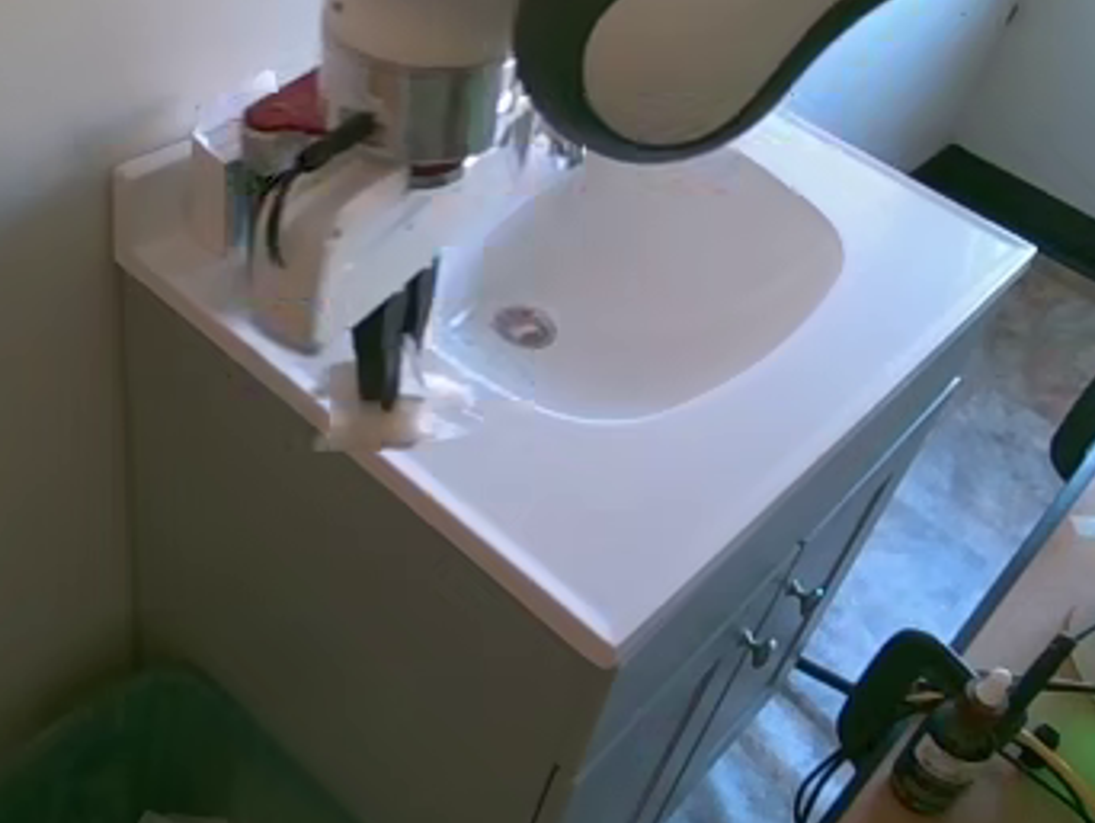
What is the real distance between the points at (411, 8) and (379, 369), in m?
0.220
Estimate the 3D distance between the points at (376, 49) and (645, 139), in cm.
13.6
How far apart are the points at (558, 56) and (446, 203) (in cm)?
18.7
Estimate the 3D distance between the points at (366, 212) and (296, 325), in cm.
5.8
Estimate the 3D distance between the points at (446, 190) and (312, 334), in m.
0.109
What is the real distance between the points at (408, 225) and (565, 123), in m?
0.147
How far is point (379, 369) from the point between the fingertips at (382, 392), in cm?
2.9
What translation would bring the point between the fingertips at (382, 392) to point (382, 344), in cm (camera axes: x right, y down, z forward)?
0.2, -2.7, -4.3
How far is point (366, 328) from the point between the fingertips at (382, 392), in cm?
5.7
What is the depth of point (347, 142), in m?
0.536
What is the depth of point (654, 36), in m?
0.420
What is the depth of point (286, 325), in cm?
55.5
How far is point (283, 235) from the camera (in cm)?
52.7
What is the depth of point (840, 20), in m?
0.430
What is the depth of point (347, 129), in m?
0.539
